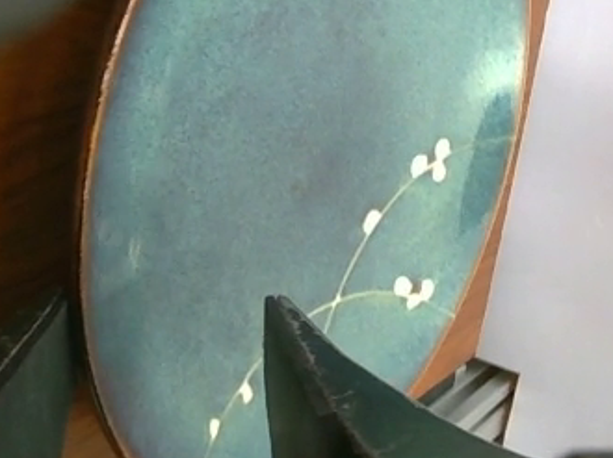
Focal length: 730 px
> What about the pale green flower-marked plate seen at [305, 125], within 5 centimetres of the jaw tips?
no
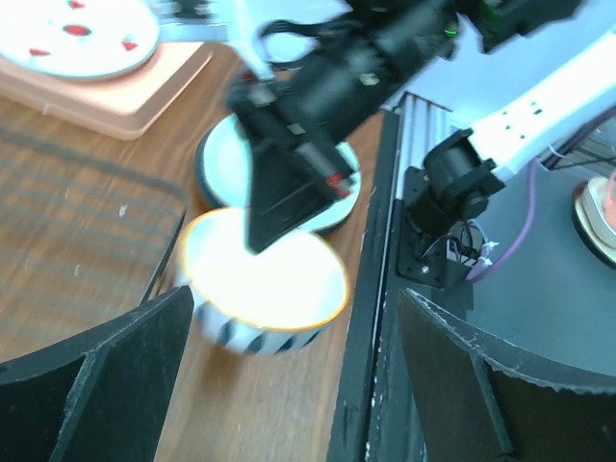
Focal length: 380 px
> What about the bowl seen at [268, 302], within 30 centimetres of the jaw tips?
yes
